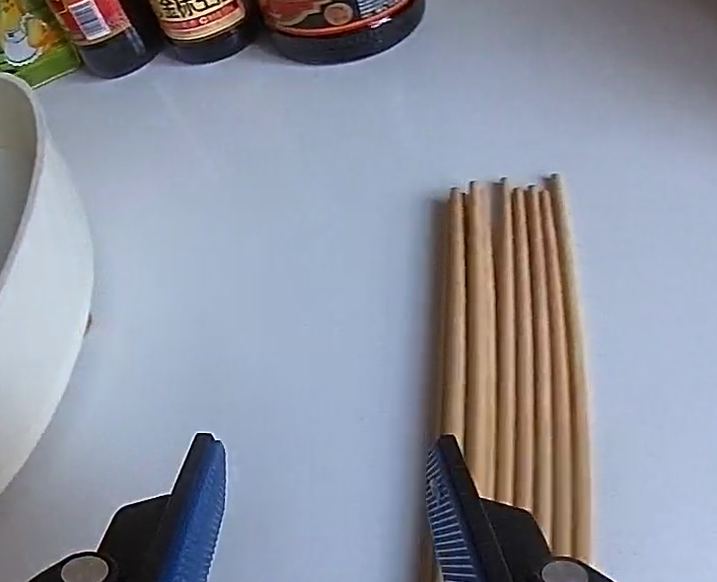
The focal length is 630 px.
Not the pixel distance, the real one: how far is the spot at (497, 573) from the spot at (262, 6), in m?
0.341 meters
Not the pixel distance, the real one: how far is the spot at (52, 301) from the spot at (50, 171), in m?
0.056 meters
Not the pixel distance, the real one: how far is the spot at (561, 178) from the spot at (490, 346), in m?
0.096 meters
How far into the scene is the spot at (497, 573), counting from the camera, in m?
0.078 meters
